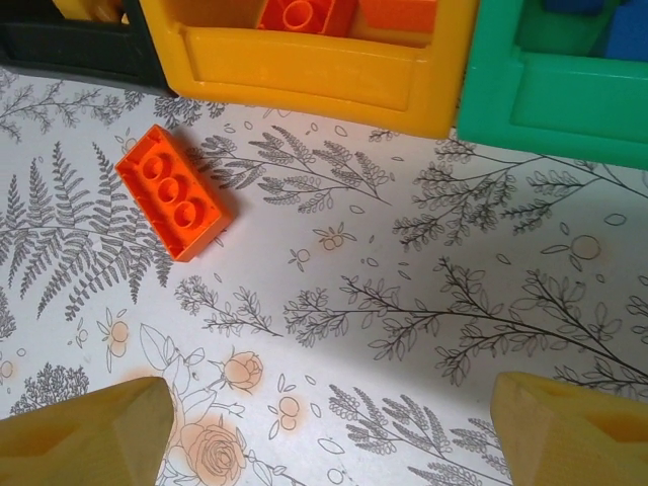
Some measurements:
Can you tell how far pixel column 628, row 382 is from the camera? 5.2 in
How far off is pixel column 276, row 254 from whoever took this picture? 7.0 in
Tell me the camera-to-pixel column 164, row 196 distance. 7.5 in
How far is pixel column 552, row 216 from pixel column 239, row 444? 6.2 in
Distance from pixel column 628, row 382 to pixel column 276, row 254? 5.5 in
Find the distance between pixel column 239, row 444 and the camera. 6.7 in
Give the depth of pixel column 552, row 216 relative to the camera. 5.7 in
